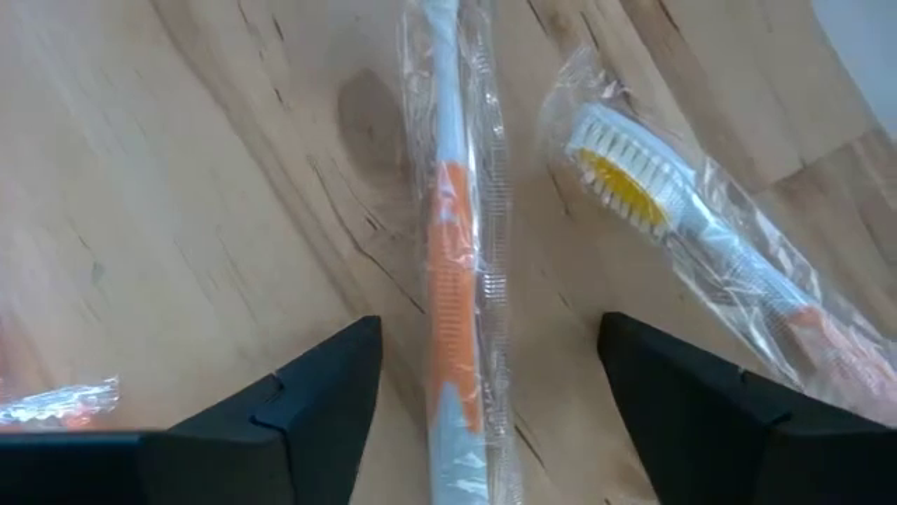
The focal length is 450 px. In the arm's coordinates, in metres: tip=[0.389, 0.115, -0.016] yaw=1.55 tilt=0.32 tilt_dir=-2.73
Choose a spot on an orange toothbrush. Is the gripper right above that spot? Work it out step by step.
Orange toothbrush: pixel (452, 281)
Spot straight below the gripper: (501, 329)
Offset right in the image: about -0.009 m
Offset up in the image: about 0.014 m
Image right, in the arm's axes = (cos(yaw), sin(yaw)) = (cos(1.55), sin(1.55)) = (0.021, 1.000)
Image up, in the arm's axes = (-sin(yaw), cos(yaw)) = (-1.000, 0.021)
Move = offset right * image right + offset up * image up = -0.009 * (0.021, 1.000) + 0.014 * (-1.000, 0.021) = (-0.014, -0.009) m
New position = tip + move = (0.389, 0.115) + (-0.014, -0.009) = (0.375, 0.106) m
Length of the move = sqrt((-0.014)^2 + (-0.009)^2) = 0.017 m
Lined up (within 0.02 m)? 0.017 < 0.02, so yes
